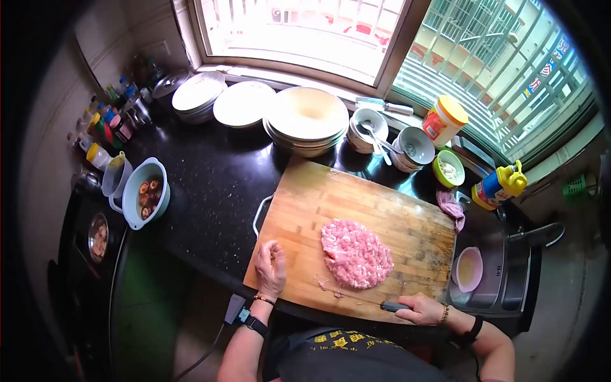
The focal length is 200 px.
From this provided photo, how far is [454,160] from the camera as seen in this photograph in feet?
1.672

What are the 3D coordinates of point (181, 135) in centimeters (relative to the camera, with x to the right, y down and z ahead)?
(-49.8, -23.7, 56.4)

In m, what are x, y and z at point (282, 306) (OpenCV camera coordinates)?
(-0.079, 0.252, 0.406)

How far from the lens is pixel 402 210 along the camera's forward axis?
50.1 centimetres

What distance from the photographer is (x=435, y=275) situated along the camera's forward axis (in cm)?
44.6

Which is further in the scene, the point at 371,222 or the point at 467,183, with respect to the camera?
the point at 467,183

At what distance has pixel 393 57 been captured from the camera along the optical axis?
1.274 ft

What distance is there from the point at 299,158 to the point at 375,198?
0.758 feet

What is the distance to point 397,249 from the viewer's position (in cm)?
46.5

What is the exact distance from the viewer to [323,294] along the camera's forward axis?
0.415m

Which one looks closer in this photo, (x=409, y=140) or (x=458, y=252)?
(x=409, y=140)

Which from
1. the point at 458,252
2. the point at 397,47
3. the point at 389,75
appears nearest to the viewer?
the point at 397,47

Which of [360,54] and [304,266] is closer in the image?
[304,266]

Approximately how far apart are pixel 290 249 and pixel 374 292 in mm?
234

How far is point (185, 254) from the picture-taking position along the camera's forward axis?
0.428 metres

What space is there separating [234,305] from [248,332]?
0.194 ft

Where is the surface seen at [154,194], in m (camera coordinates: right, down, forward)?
(-0.475, -0.016, 0.427)

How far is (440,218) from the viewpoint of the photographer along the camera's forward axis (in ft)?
1.665

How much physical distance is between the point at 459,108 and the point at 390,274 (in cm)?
51.4

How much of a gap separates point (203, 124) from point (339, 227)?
0.598m

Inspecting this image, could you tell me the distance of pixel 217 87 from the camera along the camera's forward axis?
52.4 centimetres

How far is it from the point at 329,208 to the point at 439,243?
0.347 m

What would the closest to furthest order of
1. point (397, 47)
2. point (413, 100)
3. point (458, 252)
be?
point (397, 47) → point (413, 100) → point (458, 252)
